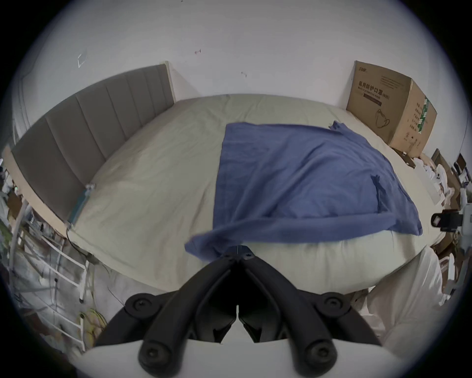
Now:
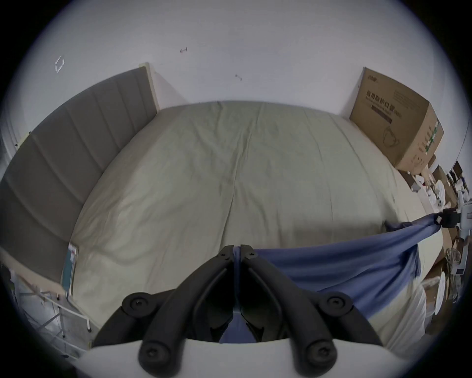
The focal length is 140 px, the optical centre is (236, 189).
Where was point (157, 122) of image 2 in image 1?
[174, 108]
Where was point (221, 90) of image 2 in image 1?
[229, 85]
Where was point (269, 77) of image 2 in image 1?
[270, 73]
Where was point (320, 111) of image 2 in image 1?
[317, 102]
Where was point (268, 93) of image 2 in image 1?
[270, 87]
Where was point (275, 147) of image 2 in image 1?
[272, 119]
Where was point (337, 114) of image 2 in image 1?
[334, 105]
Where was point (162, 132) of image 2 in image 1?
[179, 113]
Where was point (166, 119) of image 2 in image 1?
[182, 106]
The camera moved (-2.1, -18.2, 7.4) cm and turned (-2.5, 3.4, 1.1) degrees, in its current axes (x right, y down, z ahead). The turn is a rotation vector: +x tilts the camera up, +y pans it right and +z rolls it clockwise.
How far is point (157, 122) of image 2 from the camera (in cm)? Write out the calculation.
In image 1: (174, 108)
Lens distortion: too large to triangulate
Depth by eye ≈ 65.2 cm
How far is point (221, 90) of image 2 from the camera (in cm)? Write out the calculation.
In image 1: (229, 85)
Lens distortion: too large to triangulate
Depth by eye ≈ 77.2 cm
